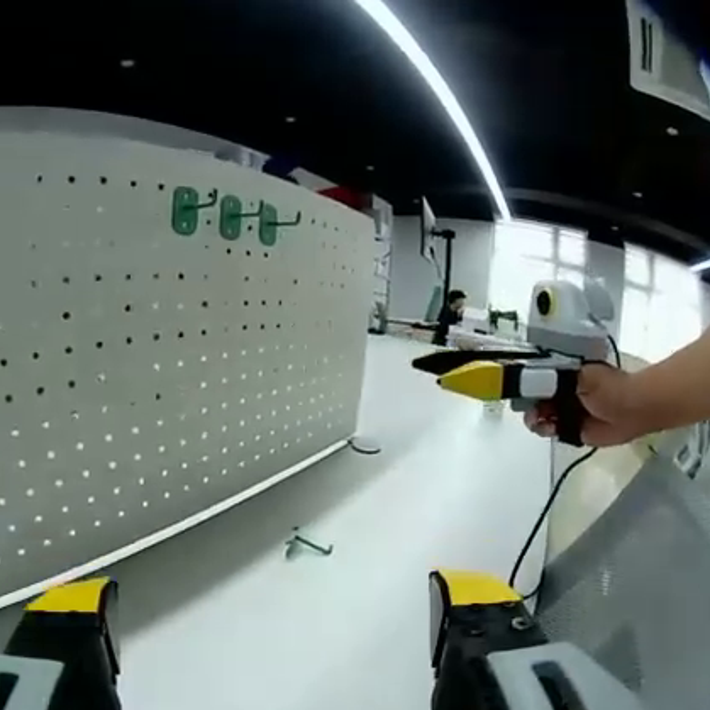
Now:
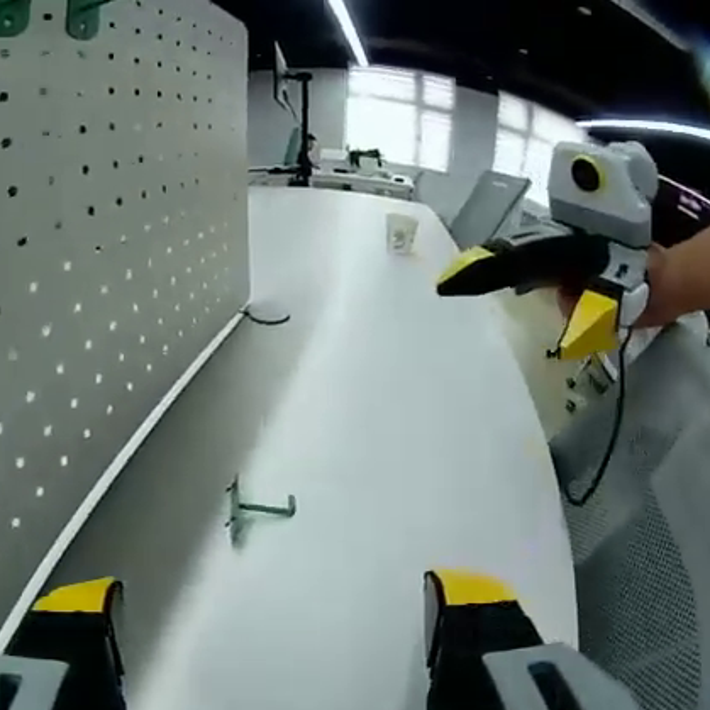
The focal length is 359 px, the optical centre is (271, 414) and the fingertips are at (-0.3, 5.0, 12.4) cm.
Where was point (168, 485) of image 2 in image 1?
[255, 522]
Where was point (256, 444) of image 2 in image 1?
[323, 514]
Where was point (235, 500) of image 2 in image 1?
[296, 534]
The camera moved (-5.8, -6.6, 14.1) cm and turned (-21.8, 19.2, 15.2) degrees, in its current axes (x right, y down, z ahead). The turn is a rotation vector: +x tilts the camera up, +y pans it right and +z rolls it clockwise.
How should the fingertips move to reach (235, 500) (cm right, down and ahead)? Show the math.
Same point in image 1: (296, 534)
Lens distortion: small
With the camera's turn undone = (296, 534) rotated by (21.8, -19.2, -15.2) degrees = (187, 400)
Parallax in y = 400 - 500 = -100 px
Pixels from centre = 400 - 414 = -14 px
Depth = (focal length * move down - pixels from centre * move ahead) / parallax = (359 * (-6.6) - (-14) * 14.1) / (-100) = (-2369.4 - (-197.4)) / (-100) = -2172 / (-100) = 21.7 cm
Right of the camera = (x - centre x) * depth / focal length = (235 - 271) * 21.7 / 359 = -2.2 cm
Down from the camera = (y - centre y) * depth / focal length = (500 - 414) * 21.7 / 359 = 5.2 cm
Offset = (right, down, depth) - fingertips = (-2.2, 5.2, 21.7) - (-0.3, 5.0, 12.4) = (-1.9, 0.2, 9.3) cm
Between the fingers? no
